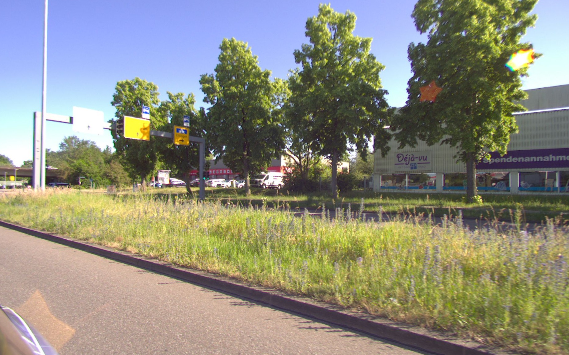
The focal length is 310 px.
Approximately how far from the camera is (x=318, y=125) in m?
24.1

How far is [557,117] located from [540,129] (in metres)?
1.32

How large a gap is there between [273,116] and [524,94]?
2372 centimetres

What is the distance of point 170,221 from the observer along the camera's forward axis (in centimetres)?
782

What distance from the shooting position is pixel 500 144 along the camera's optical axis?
2191 cm

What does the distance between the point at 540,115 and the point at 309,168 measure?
70.9ft

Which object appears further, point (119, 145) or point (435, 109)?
point (119, 145)

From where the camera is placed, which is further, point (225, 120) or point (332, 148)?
point (225, 120)

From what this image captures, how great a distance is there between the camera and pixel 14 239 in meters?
8.06

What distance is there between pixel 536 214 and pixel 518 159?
13.3m

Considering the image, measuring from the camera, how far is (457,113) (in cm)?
1883

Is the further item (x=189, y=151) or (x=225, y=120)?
(x=189, y=151)

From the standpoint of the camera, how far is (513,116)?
66.9 feet

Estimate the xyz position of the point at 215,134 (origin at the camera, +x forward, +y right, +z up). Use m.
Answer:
(35.36, -7.77, 4.72)

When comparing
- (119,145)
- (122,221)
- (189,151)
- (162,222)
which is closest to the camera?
(162,222)

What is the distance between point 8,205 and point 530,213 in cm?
2540

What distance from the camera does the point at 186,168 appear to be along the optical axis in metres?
38.3

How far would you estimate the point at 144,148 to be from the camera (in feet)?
121

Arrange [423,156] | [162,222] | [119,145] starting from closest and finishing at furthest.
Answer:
[162,222]
[423,156]
[119,145]

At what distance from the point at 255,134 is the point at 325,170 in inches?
664

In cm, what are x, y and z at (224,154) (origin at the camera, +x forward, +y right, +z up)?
(3621, -700, 254)

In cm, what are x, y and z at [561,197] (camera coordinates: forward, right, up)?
(2212, 1927, -136)

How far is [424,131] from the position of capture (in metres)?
21.5
